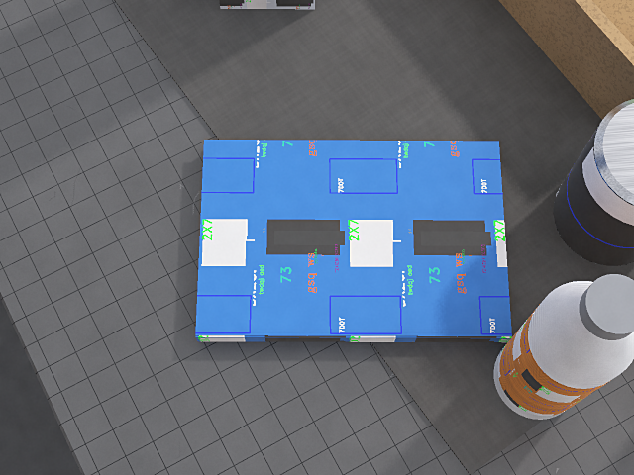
> Seen from the camera, which is farther off, the bottle at (568, 347) or the book at (353, 241)? Answer in JSON.
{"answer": "book"}
> Which one is more in the foreground, the surface at (629, 298) or the surface at (614, 263)? Answer in JSON.
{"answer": "surface at (629, 298)"}
> Distance of the surface at (407, 279) from camera < 29 cm? Answer in JSON.
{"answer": false}
> What distance is the surface at (377, 207) from the camera at in cm? Answer in JSON.
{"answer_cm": 66.2}
